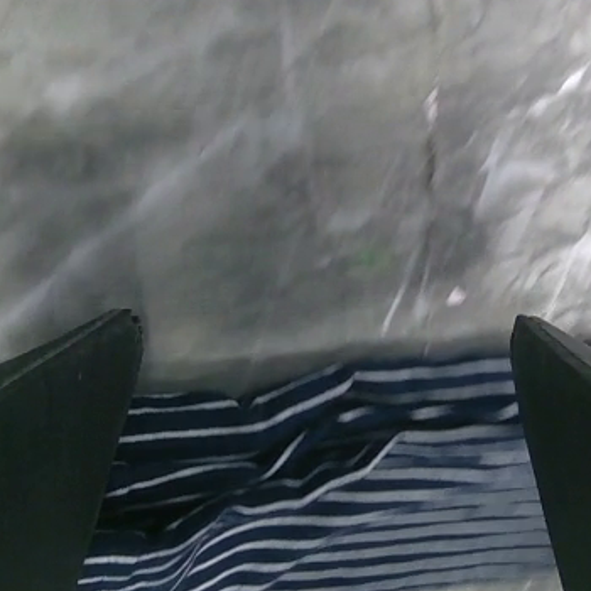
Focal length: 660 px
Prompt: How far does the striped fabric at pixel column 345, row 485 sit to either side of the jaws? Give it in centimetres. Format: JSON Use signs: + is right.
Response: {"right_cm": 0.5}

